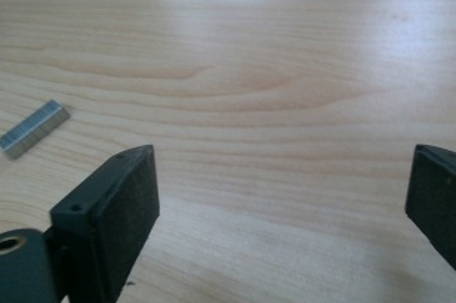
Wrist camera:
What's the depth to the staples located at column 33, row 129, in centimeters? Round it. 17
